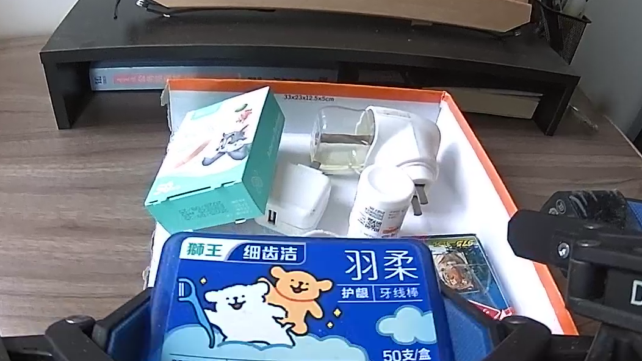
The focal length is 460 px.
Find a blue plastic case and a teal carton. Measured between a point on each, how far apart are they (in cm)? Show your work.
Blue plastic case: at (329, 327), depth ≈ 11.9 cm
Teal carton: at (214, 176), depth ≈ 25.4 cm
Gap in the image plane ≈ 7.1 cm
Depth gap = 25.4 − 11.9 = 13.5 cm
Straight-line distance = √(gap in the image plane² + depth gap²) = √(7.1² + 13.5²) = 15.3 cm
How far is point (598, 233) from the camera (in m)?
0.11
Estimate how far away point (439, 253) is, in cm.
27.0
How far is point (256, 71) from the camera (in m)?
0.34
